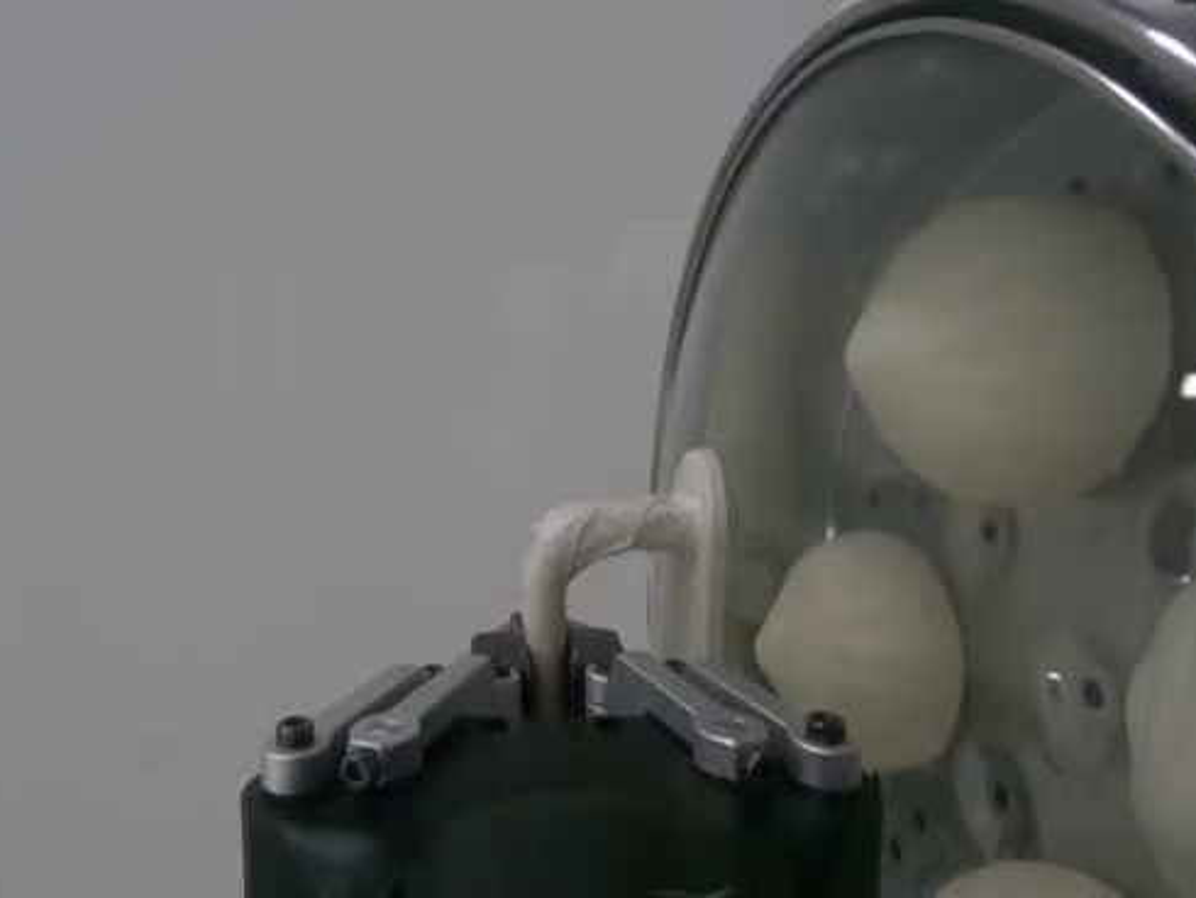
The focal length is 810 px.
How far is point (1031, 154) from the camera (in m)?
0.195
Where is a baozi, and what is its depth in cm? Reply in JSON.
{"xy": [1009, 345], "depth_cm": 17.6}
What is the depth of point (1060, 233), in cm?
17.8
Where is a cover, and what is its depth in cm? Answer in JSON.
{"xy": [784, 345], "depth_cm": 27.4}
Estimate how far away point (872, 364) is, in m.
0.198
